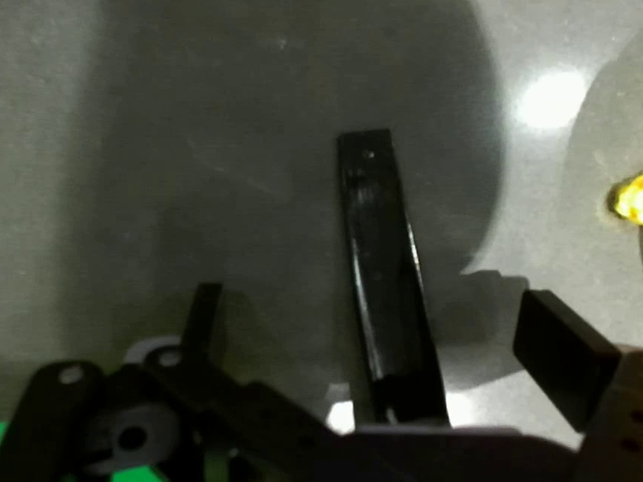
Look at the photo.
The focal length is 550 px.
Which is nearer to us in this shot, the narrow black handle at pixel (385,259) or the point at (71,403)?
A) the narrow black handle at pixel (385,259) B) the point at (71,403)
B
Could you tell me how far apart the narrow black handle at pixel (385,259) and the point at (215,156) really are?
A) 0.026 m B) 0.058 m C) 0.039 m
B
Which is closer: the point at (542,283), the point at (102,316)?
A) the point at (542,283) B) the point at (102,316)
B
From where this photo was taken, how far away is the point at (510,63)?
A) 0.178 m B) 0.110 m
A
distance camera the point at (215,173)
A) 0.158 m B) 0.040 m C) 0.316 m D) 0.080 m
A
If I'm looking through this camera, how far away is the point at (215,156)?
A) 0.098 m B) 0.158 m C) 0.414 m D) 0.256 m
B
Depth of the point at (539,7) from the viewer?
A) 0.123 m B) 0.180 m
B
